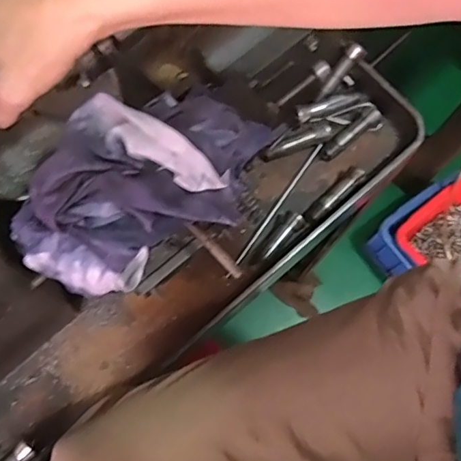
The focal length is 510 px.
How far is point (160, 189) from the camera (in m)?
0.302
